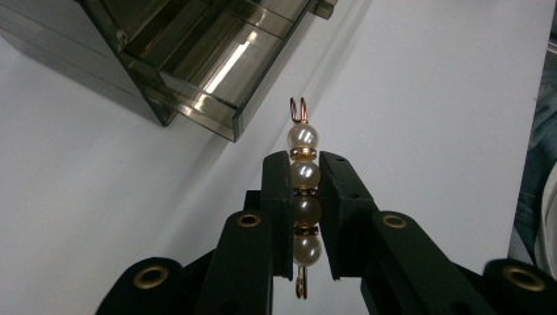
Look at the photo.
What is the distance between the camera and the spot at pixel (426, 100)?
22.6 cm or so.
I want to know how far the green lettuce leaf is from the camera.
I'd need a view that shows the green lettuce leaf, and this one doesn't.
What distance is there between the spot at pixel (276, 135) and the spot at pixel (405, 208)?
Just about 10.3 cm.
Find the depth of the pearl bead pin.
It's roughly 9.3 cm from the lens.
